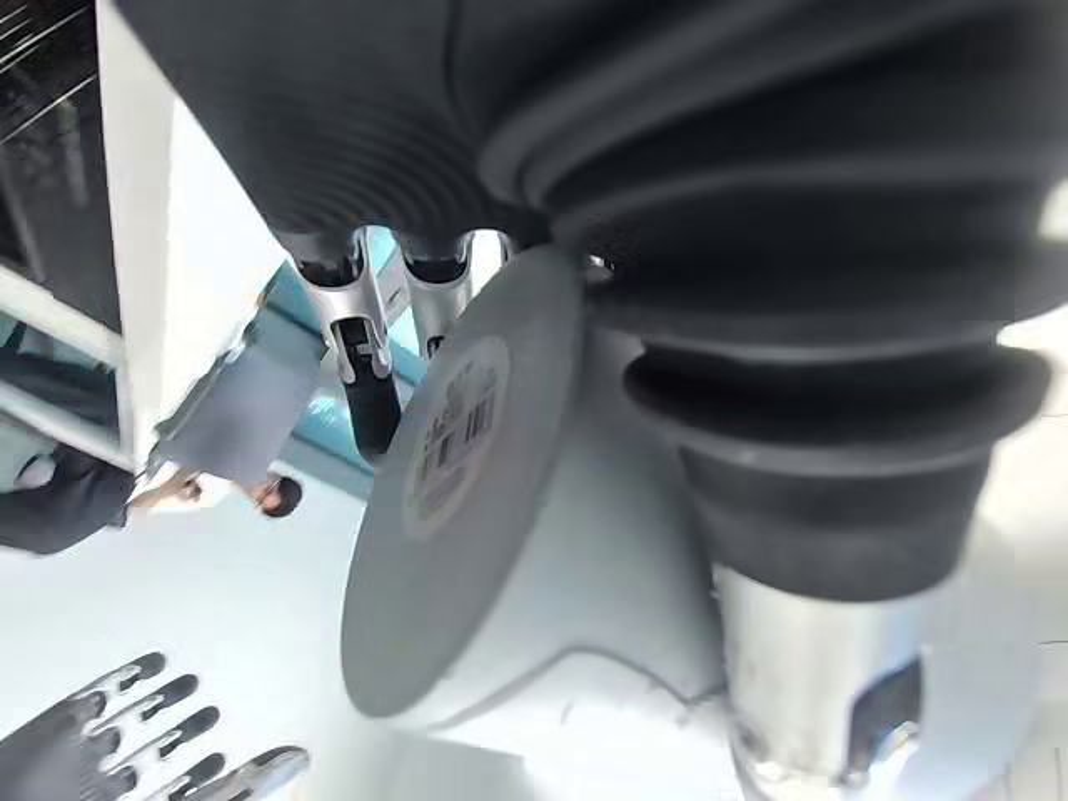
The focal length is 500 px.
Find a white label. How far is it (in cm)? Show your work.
Pixel: (464, 409)
Endpoints: (419, 537), (492, 336)
Size in pixels = √((492 − 419)² + (537 − 336)²) = 214 px
Actual size ≈ 4.2 cm
Distance = focal length × actual size ÷ size in pixels = 500 × 4.2 ÷ 214 = 9.8 cm
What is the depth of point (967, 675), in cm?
8.8
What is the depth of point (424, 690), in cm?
7.4
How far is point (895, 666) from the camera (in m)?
0.07
